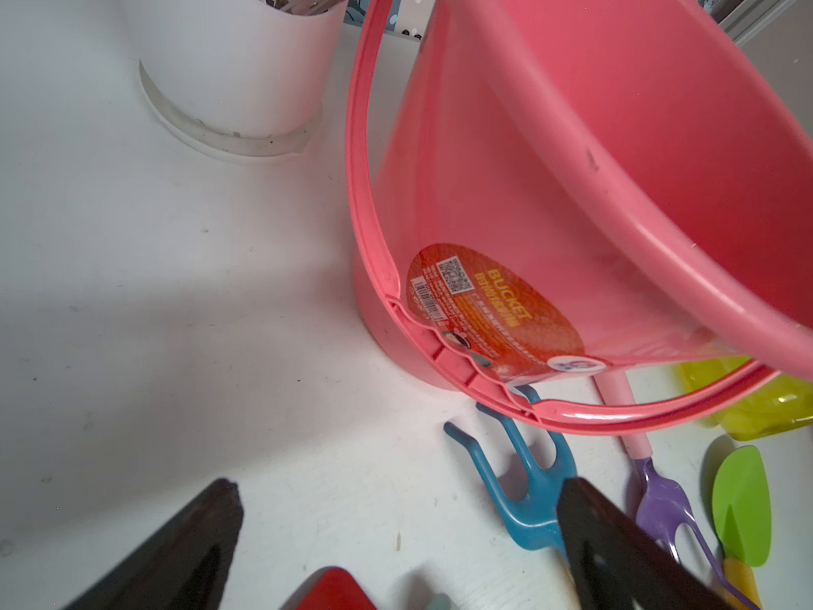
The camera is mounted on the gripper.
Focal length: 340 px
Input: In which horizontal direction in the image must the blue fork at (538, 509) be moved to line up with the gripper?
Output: left
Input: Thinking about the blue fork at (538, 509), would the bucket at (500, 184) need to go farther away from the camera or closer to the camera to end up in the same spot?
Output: farther
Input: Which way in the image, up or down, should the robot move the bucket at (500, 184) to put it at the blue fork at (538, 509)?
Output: down
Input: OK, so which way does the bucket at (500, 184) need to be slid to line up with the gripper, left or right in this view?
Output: left
